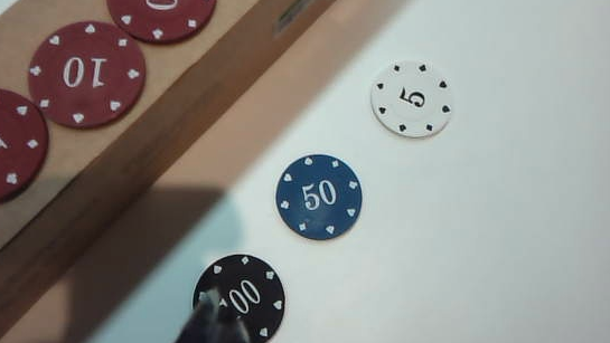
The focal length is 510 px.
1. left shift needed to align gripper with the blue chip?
Nope.
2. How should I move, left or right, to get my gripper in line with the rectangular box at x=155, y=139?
Left, I think.
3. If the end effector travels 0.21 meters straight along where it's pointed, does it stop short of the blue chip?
Nope.
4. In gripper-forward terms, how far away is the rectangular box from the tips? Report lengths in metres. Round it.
I'd say 0.10 meters.
